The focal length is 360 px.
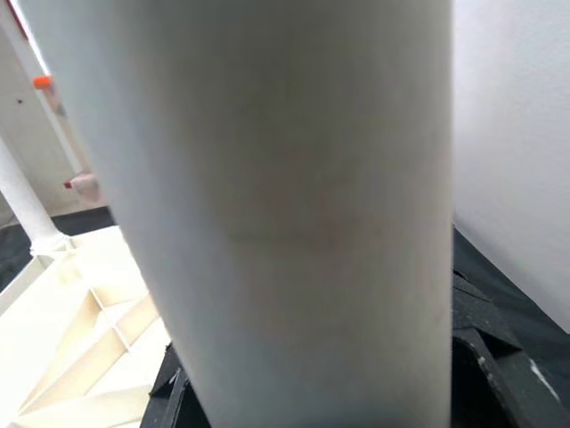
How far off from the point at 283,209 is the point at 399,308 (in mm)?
25

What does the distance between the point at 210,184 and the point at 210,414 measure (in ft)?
0.14

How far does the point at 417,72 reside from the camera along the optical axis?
4.4cm

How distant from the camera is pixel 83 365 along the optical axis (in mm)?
266

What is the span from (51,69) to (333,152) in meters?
0.04

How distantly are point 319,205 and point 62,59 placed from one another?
0.120 ft

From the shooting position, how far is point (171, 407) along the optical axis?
0.06 metres

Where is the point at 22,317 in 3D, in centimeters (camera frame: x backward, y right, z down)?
(-29.7, -21.8, 9.0)

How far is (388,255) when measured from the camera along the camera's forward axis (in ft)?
0.17

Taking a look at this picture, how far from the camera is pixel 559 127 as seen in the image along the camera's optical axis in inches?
13.35

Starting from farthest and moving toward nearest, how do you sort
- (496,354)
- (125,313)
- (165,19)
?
(125,313) > (496,354) > (165,19)

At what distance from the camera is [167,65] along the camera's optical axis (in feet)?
0.13

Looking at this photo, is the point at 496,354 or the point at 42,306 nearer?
the point at 496,354

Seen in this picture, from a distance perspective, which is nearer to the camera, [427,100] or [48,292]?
[427,100]

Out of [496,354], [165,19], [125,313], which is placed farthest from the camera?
[125,313]

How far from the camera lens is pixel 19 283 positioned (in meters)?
0.33

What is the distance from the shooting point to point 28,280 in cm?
33.4

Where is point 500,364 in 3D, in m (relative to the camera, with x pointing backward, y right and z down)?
(-0.061, 0.037, 0.026)

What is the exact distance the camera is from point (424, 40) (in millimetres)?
43

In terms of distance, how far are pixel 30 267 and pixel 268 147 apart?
398 millimetres

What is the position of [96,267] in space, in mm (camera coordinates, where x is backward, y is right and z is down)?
(-356, -188, 57)

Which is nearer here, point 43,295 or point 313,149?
point 313,149

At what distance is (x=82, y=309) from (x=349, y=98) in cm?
34.6
